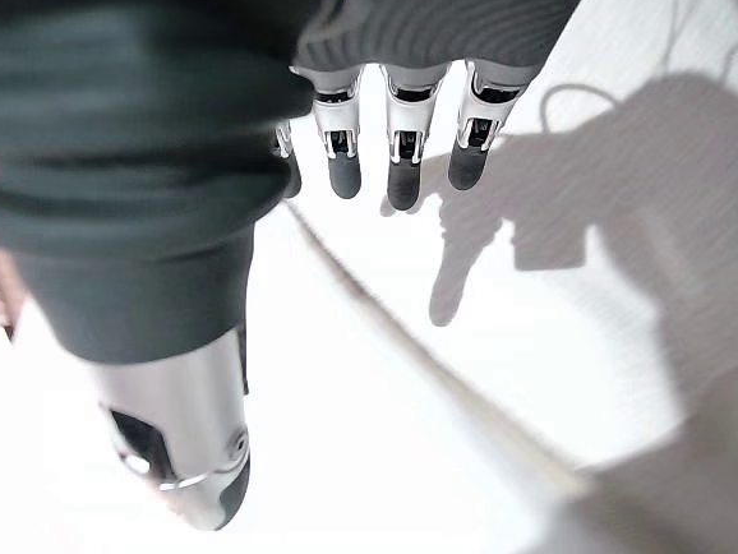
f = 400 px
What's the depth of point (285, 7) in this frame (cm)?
5 cm
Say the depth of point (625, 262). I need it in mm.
304 mm
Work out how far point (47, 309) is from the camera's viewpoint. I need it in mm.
54 mm
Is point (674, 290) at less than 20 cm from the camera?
No
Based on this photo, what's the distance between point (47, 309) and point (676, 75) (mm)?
375 mm
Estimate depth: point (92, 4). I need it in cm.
4 cm
